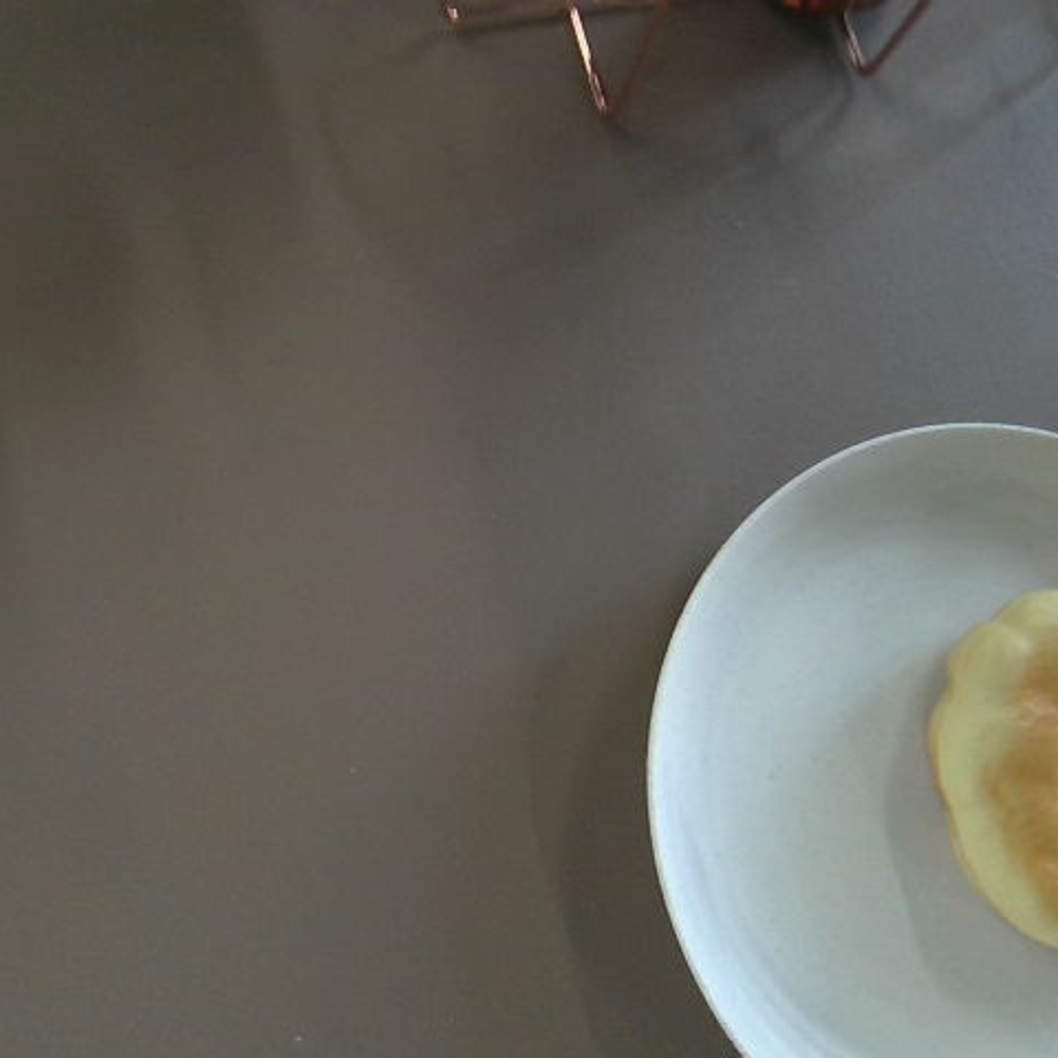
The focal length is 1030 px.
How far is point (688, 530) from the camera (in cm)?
25.8
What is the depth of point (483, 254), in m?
0.261
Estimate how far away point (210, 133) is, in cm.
25.6
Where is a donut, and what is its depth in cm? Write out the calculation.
Pixel: (1032, 677)
Endpoints: (1044, 591), (1044, 942)
Apparent size = 942 - 591 = 351 px
Real size ≈ 8.3 cm
Distance = focal length × real size / apparent size = 1030 × 8.3 / 351 = 24.4 cm
